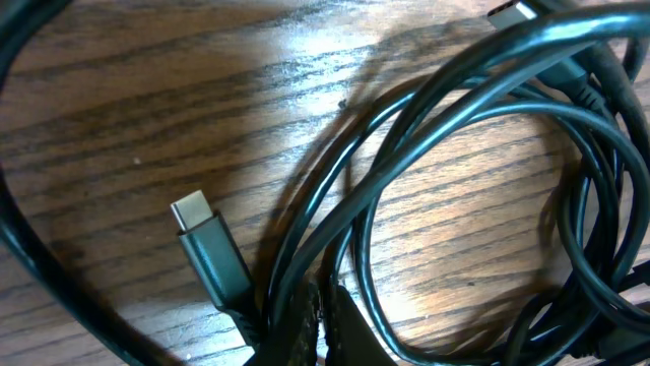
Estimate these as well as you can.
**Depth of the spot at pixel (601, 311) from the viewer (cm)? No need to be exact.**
11 centimetres

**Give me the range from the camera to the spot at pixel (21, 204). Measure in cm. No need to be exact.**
7 centimetres

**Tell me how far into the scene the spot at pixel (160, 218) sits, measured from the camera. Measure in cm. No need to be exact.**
8 centimetres

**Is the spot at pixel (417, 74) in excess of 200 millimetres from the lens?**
No

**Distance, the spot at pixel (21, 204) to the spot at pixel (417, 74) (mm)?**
97 millimetres

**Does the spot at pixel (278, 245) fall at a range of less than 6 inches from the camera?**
Yes

